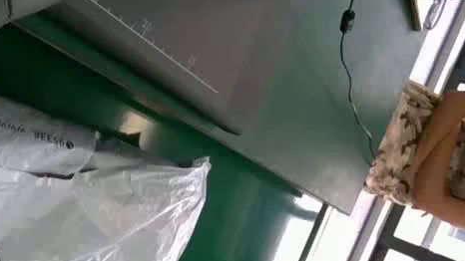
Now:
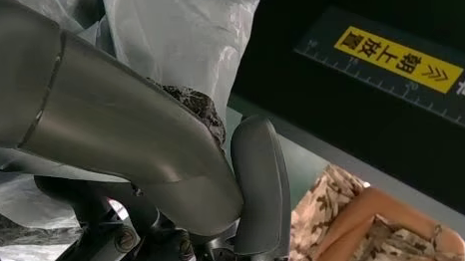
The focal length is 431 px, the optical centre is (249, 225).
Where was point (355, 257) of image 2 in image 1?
[451, 168]
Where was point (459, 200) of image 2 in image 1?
out of view
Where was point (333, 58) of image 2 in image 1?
out of view
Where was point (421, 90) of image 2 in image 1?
out of view
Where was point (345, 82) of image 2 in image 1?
out of view
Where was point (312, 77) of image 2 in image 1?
out of view
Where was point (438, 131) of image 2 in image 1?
out of view
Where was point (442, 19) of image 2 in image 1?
out of view
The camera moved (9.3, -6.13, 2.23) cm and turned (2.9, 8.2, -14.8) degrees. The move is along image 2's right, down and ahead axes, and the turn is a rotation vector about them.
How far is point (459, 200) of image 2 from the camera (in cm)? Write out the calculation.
Same point in image 1: out of view, so can't triangulate
Depth ~ 24.7 cm
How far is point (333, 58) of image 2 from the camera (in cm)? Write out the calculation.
Same point in image 1: out of view, so can't triangulate
Depth ~ 30.9 cm
